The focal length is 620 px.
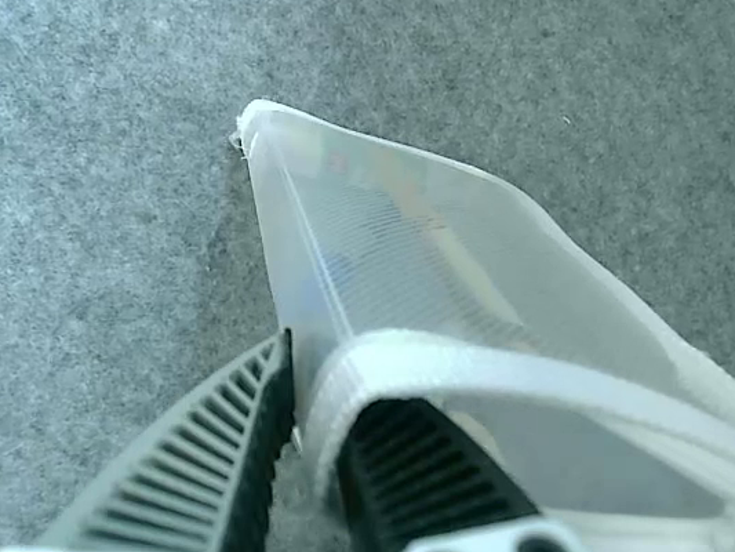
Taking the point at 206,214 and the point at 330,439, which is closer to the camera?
the point at 330,439

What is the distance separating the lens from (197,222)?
0.257 m

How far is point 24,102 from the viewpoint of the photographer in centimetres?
24.3

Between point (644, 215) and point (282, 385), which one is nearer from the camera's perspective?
point (282, 385)

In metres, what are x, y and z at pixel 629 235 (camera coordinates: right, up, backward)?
(0.128, 0.020, -0.308)

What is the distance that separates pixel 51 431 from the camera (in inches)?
9.37

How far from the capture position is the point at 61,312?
24.2 centimetres

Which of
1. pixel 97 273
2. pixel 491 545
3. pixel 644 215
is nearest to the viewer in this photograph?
pixel 491 545

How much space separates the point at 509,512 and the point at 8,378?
219 millimetres

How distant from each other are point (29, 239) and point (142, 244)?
41 millimetres

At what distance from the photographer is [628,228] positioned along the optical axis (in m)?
0.308

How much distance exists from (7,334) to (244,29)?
6.13 inches

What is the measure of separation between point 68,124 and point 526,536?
0.780 ft

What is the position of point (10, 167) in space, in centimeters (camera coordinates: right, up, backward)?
(-13.7, 4.2, -24.0)

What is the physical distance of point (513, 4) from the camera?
299mm

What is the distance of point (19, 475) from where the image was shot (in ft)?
0.769

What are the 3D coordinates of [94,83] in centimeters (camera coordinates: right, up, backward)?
(-10.9, 7.7, -25.0)

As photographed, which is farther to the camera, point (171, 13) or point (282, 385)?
point (171, 13)

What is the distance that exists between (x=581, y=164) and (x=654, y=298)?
2.99 inches

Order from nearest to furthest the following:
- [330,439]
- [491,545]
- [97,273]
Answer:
1. [491,545]
2. [330,439]
3. [97,273]

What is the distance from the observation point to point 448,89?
0.288m

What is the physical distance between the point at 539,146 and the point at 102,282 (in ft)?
0.668

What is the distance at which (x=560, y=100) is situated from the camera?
0.992 ft
